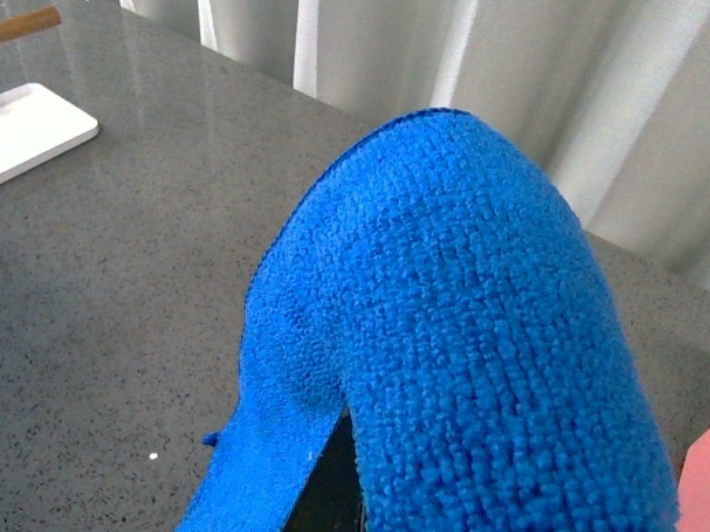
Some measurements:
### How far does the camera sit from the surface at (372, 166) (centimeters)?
8.4 centimeters.

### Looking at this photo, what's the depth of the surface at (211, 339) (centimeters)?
37.5 centimeters.

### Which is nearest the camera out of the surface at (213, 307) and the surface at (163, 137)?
The surface at (213, 307).

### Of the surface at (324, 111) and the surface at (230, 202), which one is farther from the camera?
The surface at (324, 111).

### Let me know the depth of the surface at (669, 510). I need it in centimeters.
6.1 centimeters.

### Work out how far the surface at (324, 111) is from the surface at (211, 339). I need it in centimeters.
31.7 centimeters.

